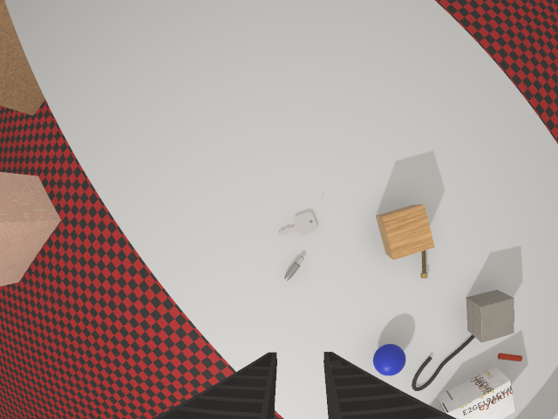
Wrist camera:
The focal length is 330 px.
> What's the length of the vector from the cube at (490, 315) to the plug at (293, 269)? Roughly is fine. Answer in a sentence.
The 3D distance between the cube at (490, 315) and the plug at (293, 269) comes to 26 cm.
> Say the depth of pixel (433, 145). Roughly is fine. Answer in a sentence.
The distance between the lens and pixel (433, 145) is 39 cm.
> What's the 3D distance the block at (405, 231) to the bolt at (424, 265)? Roughly is fine. Answer in a sentence.
The estimated distance from the bolt at (424, 265) to the block at (405, 231) is 7 cm.
> Tell me the distance from the camera to the bolt at (424, 265). Roughly is fine. Answer in a sentence.
The distance from the camera to the bolt at (424, 265) is 39 cm.
> When you look at this picture and think about how far things are from the camera, which would you say is nearer, the plug at (293, 269) or the block at (405, 231)? Answer in a sentence.
Between the plug at (293, 269) and the block at (405, 231), the lens is nearest to the block.
> Need the farther of the ball at (389, 360) and pixel (244, 211) from the camera. Answer in a sentence.
Between the ball at (389, 360) and pixel (244, 211), the object deeper in the scene is pixel (244, 211).
> How far is the cube at (490, 315) from me, looking through this camera? Roughly is fine. Answer in a sentence.
The distance between the lens and the cube at (490, 315) is 34 cm.
> What is the depth value of the box at (480, 397)? Roughly is fine. Answer in a sentence.
Looking through the camera, the box at (480, 397) is about 34 cm away.
